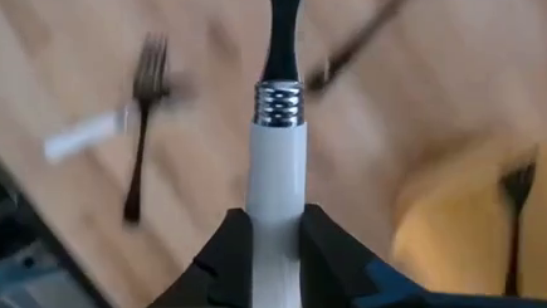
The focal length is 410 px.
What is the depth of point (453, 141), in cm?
31.4
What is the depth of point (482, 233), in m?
0.33
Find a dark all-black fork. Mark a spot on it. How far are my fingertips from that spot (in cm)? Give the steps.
Where the fingertips would meet: at (271, 228), depth ≈ 10.9 cm
Dark all-black fork: at (150, 76), depth ≈ 34.6 cm
Forward = object depth - fingertip depth = 34.6 - 10.9 = 23.7 cm
Right of the fingertips ≈ -7.9 cm
Down from the fingertips ≈ -8.9 cm
Distance = √(forward² + right² + down²) = √(23.7² + (-7.9)² + (-8.9)²) = 26.5 cm
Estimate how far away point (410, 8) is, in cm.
29.4
